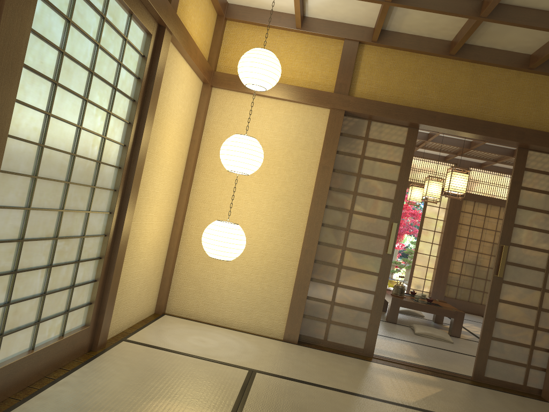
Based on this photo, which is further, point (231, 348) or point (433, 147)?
point (433, 147)

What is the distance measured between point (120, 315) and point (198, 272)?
106cm

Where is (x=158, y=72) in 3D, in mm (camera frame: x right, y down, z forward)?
(-793, -914, 3262)

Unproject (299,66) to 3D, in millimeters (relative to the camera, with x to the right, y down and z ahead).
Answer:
(239, -1342, 4567)

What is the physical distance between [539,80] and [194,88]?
10.4 ft

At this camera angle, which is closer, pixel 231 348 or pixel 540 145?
pixel 231 348

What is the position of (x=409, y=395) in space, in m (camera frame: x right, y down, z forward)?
(1.02, 1.43, 3.58)

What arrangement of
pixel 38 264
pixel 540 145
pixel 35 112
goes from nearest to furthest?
1. pixel 35 112
2. pixel 38 264
3. pixel 540 145

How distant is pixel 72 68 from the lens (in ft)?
7.68

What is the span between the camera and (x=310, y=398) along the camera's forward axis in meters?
3.10

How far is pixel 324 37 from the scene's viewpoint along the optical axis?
456cm

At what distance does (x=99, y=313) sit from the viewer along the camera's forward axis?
10.4ft

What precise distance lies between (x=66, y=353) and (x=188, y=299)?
1782mm

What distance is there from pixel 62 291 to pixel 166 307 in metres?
1.96

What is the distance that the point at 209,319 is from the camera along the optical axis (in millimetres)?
4542

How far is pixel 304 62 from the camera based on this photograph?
4.56 m

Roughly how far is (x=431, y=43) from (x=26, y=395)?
4173mm

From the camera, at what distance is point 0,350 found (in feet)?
7.28

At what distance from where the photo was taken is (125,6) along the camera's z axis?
2.73 meters

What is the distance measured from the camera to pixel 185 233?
459 cm

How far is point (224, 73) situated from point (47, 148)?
2559 mm

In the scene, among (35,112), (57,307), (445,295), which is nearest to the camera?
(35,112)
